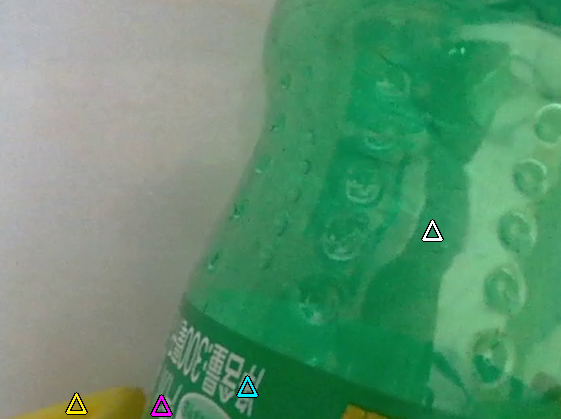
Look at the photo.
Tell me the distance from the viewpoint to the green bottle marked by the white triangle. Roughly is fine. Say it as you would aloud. Six centimetres.
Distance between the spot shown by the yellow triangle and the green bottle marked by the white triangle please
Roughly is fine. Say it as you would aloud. Six centimetres.
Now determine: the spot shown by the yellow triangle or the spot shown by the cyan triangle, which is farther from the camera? The spot shown by the yellow triangle.
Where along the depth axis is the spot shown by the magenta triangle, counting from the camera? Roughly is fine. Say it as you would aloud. Seven centimetres.
